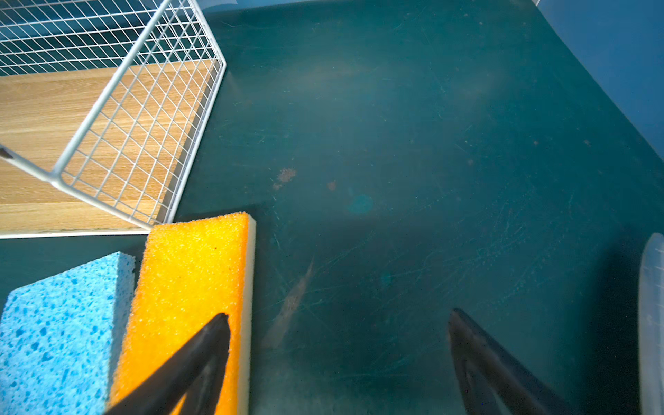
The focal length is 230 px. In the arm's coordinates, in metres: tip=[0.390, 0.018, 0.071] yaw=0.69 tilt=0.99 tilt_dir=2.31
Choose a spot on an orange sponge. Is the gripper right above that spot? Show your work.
Orange sponge: pixel (190, 287)
Where the gripper would land: (340, 334)
Gap right in the picture: about -0.098 m
Gap up in the picture: about 0.024 m
Picture right, in the arm's axes = (cos(yaw), sin(yaw)) = (cos(0.69), sin(0.69)) = (0.771, 0.637)
Picture up, in the arm's axes = (-sin(yaw), cos(yaw)) = (-0.637, 0.771)
Move = gap right * picture right + gap up * picture up = -0.098 * (0.771, 0.637) + 0.024 * (-0.637, 0.771) = (-0.091, -0.044) m
Target = tip + move = (0.390, 0.018) + (-0.091, -0.044) = (0.299, -0.026) m
Distance to move = sqrt((-0.091)^2 + (-0.044)^2) = 0.101 m
Lined up (within 0.02 m)? 0.101 >= 0.02, so no
